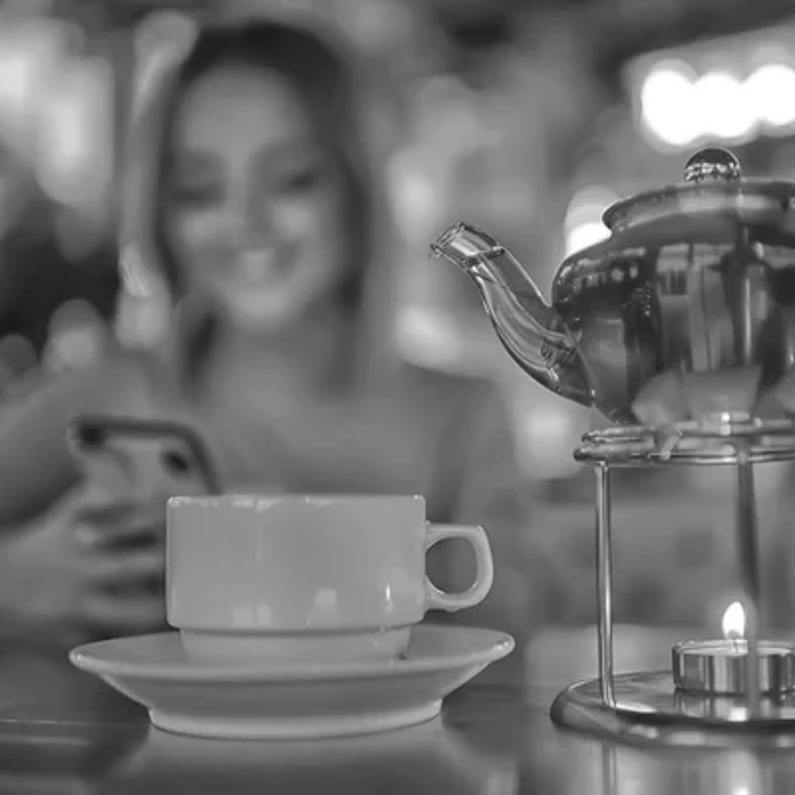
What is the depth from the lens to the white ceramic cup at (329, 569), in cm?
39.8
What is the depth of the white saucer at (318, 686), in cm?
38.2
